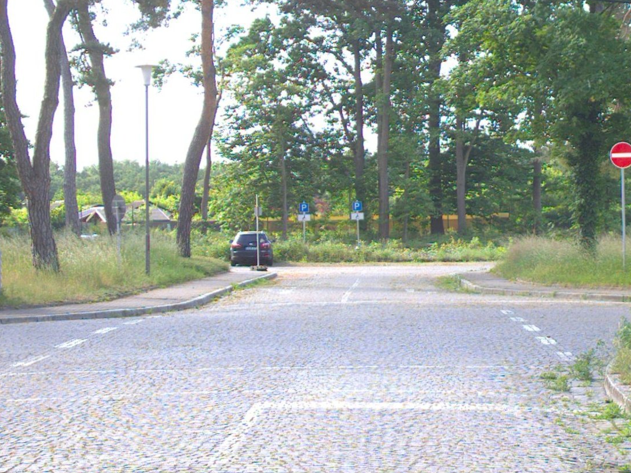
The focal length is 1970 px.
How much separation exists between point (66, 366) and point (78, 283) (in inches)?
807

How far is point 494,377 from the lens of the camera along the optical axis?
64.2ft

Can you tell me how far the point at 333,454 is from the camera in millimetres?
13147

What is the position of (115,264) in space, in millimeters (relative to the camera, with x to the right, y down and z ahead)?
(-4403, 615, 43715)

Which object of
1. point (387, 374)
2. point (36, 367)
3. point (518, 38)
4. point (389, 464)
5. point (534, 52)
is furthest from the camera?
point (534, 52)

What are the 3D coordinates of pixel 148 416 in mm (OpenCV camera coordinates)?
(-1348, 1442, 16012)

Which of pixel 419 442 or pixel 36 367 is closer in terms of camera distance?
pixel 419 442

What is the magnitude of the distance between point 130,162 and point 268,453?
198ft

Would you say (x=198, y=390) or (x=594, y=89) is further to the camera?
(x=594, y=89)

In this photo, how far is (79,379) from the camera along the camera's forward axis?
20221 mm

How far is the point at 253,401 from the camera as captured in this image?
55.5 feet

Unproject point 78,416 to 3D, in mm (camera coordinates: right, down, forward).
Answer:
(-1936, 1461, 16238)

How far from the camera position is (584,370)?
20.6 metres

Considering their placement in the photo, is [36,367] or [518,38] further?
[518,38]

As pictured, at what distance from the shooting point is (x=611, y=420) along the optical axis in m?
16.0

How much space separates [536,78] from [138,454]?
3874 cm

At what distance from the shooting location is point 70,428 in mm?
15218

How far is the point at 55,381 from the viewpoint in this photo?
20.2 m

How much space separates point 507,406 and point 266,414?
2.24 meters

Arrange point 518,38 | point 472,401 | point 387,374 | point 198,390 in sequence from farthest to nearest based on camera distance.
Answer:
1. point 518,38
2. point 387,374
3. point 198,390
4. point 472,401

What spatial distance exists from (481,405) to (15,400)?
4.42 m

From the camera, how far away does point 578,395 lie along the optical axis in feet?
59.8

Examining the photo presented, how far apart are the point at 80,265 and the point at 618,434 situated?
99.0ft
